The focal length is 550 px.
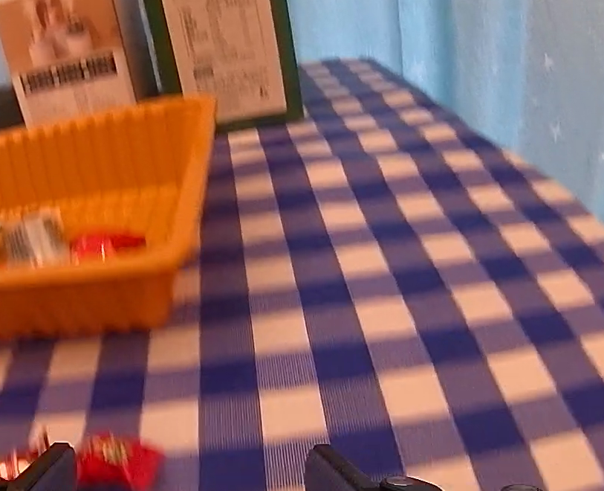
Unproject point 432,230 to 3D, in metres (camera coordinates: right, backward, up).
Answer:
(0.085, -0.358, 0.011)

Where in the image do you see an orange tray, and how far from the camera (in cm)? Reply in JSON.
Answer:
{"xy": [14, 312], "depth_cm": 27.5}

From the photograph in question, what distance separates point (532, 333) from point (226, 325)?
0.536ft

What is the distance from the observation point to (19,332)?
0.952 ft

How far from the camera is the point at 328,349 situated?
0.27m

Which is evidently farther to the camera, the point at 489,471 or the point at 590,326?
the point at 590,326

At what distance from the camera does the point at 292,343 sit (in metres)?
0.28

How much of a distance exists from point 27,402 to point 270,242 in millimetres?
180

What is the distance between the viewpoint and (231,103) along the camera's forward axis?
20.03 inches

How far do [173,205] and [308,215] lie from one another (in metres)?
0.10

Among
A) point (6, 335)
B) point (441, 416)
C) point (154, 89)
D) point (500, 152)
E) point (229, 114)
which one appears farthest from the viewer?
point (154, 89)

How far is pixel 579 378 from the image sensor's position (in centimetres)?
24.1

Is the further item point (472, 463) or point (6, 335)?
point (6, 335)

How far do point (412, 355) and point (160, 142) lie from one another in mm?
254

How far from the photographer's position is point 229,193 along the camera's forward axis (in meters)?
0.42

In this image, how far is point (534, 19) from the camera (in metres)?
0.73

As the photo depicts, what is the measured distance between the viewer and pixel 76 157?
16.18 inches

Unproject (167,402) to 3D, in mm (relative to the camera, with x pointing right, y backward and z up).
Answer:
(-62, -247, -73)

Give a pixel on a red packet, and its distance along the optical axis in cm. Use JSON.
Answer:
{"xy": [118, 461], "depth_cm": 20.2}
